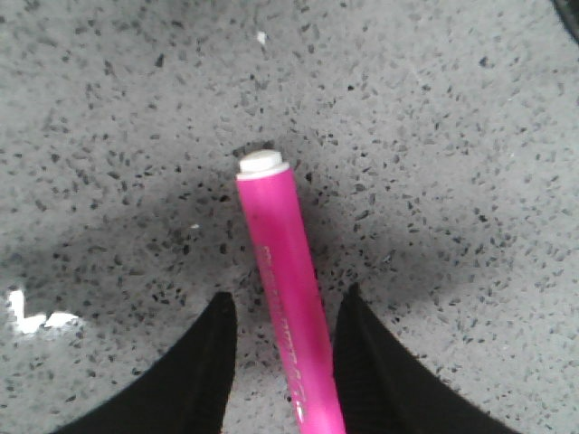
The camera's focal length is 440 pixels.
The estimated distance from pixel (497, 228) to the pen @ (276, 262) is 7.7 cm.
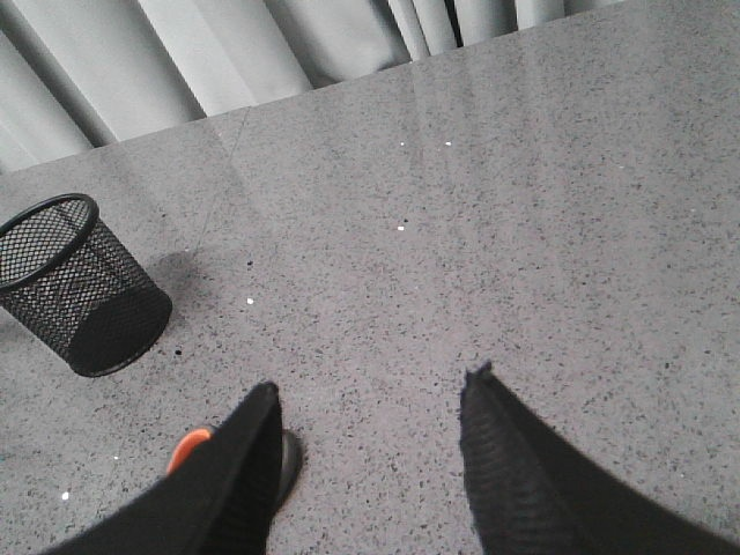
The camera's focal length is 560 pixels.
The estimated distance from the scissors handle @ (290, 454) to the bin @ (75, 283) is 17.3 cm.
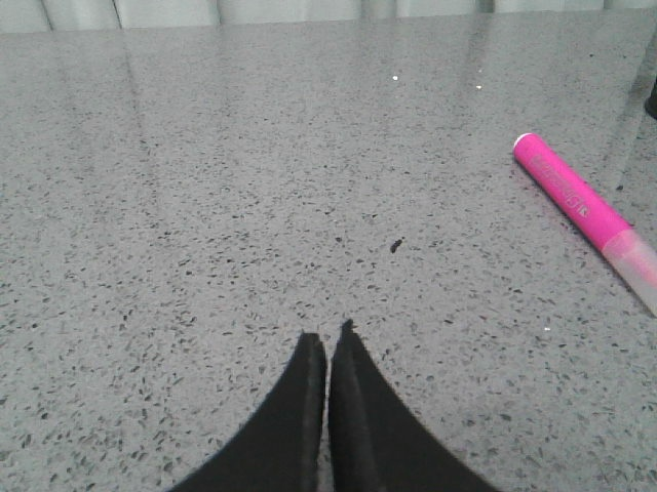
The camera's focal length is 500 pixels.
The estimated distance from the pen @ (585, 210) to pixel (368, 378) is 17.4 cm.
